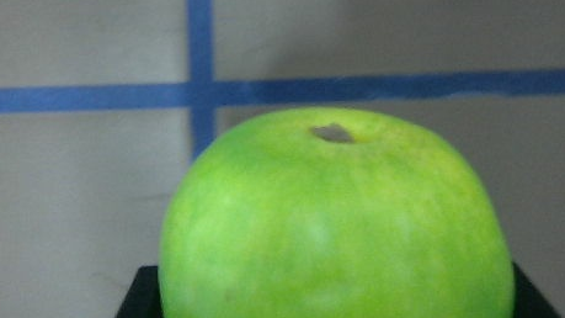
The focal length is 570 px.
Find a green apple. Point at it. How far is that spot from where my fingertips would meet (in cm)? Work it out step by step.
Where the fingertips would meet: at (323, 281), depth ~ 16.0 cm
Green apple: at (331, 239), depth ~ 12.5 cm
Forward = object depth - fingertip depth = 12.5 - 16.0 = -3.5 cm
Right of the fingertips ~ -0.1 cm
Down from the fingertips ~ -2.2 cm
Distance = sqrt(forward**2 + right**2 + down**2) = sqrt((-3.5)**2 + (-0.1)**2 + (-2.2)**2) = 4.1 cm
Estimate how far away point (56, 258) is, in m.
0.23
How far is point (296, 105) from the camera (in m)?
0.22
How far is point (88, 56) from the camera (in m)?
0.22
